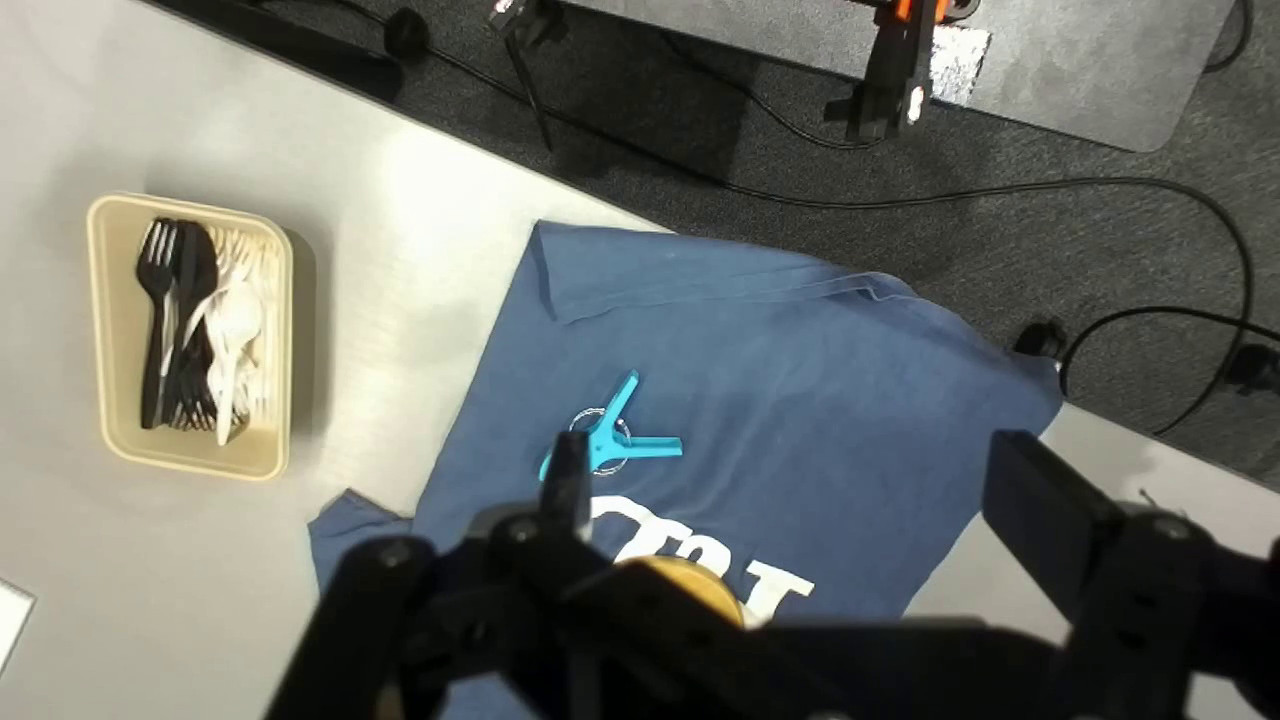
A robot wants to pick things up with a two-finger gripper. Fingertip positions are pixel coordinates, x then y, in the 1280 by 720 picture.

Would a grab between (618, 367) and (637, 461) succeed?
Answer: Yes

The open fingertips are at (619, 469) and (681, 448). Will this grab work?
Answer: No

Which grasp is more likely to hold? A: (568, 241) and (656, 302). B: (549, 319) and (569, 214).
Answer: B

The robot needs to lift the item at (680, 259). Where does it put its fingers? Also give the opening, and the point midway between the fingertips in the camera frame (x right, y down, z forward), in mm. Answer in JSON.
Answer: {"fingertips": [[610, 214], [611, 326]], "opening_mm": 90, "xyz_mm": [-25, -71, 580]}

